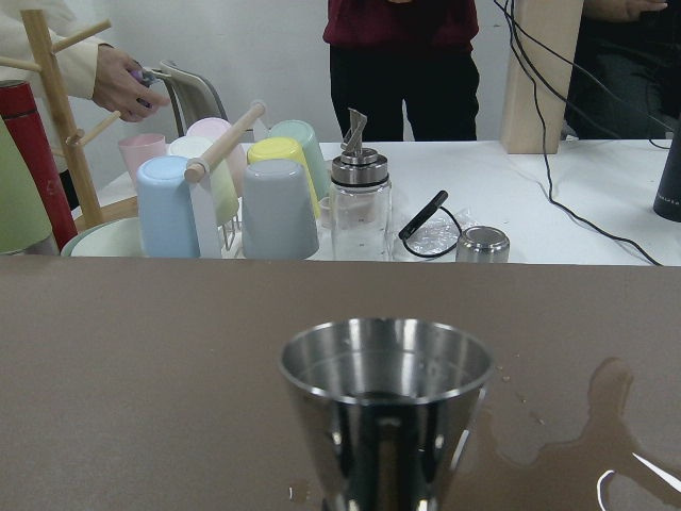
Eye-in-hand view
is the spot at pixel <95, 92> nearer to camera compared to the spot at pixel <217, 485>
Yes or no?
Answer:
No
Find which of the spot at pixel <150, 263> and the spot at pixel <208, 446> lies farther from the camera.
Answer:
The spot at pixel <150, 263>
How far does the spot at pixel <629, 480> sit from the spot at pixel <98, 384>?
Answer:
0.286 metres
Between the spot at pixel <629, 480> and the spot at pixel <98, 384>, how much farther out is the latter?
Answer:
0.067 metres
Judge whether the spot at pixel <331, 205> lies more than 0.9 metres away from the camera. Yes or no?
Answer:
No
